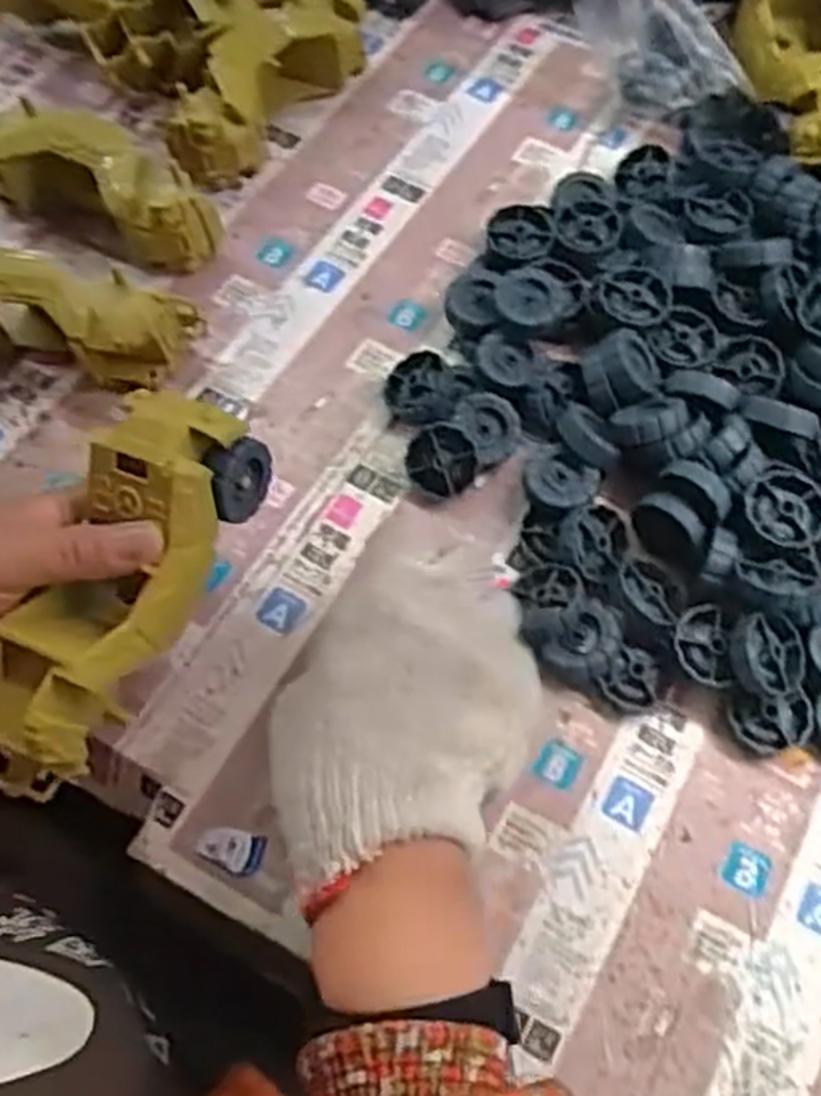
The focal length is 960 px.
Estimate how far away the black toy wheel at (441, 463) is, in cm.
49.6
